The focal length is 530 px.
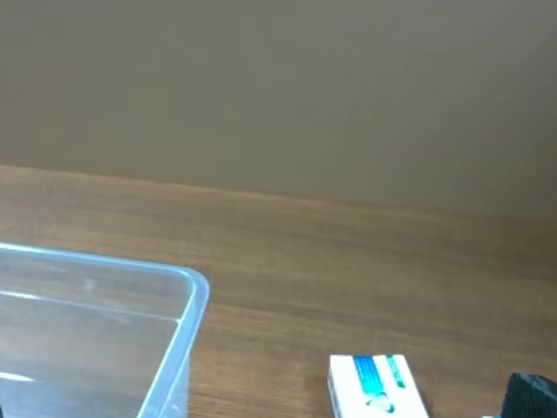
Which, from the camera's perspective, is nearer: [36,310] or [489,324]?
[36,310]

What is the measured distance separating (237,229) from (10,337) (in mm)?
274

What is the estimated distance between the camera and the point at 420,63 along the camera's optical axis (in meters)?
0.557

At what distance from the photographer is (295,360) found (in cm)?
38.3

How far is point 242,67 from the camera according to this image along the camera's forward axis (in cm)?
57.7

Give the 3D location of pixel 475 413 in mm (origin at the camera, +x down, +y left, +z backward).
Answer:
(136, -130, -351)

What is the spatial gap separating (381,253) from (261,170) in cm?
18.2

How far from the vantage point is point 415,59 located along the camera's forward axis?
1.820 ft

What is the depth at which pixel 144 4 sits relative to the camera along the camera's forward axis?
0.557 m

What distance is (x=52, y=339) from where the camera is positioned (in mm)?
311

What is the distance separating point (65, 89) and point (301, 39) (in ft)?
0.931

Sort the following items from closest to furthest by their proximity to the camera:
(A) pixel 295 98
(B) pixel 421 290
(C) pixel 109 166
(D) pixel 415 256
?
(B) pixel 421 290
(D) pixel 415 256
(A) pixel 295 98
(C) pixel 109 166

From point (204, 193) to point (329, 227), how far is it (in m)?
0.159

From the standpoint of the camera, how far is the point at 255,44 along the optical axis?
0.565 metres

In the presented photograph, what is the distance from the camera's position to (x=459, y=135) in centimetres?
58.7

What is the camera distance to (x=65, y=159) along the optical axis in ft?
2.137

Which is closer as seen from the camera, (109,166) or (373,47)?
(373,47)

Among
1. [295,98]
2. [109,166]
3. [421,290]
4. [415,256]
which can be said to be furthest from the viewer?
[109,166]

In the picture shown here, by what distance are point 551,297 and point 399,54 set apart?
28.2cm

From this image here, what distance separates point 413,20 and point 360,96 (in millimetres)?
94

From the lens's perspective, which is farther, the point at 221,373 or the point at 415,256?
the point at 415,256

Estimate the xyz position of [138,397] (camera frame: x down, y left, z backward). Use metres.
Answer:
(0.122, 0.091, -0.338)

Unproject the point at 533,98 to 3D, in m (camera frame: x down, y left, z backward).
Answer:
(-0.118, -0.271, -0.561)
